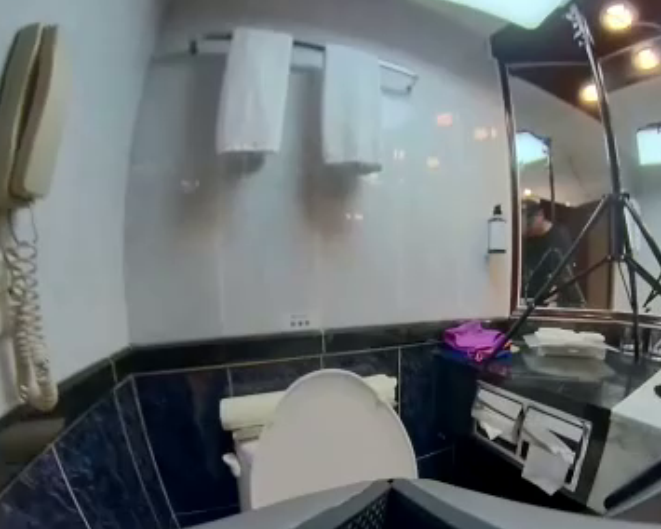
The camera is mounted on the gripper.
**Let me know the depth of the surface at (464, 425). Don't use digits.**
sixty-three centimetres

**What's the camera depth reading for the surface at (373, 187)? Don't use digits.**
seventy-eight centimetres

**From the camera, how far is the surface at (285, 146)? Don't use digits.**
seventy-two centimetres

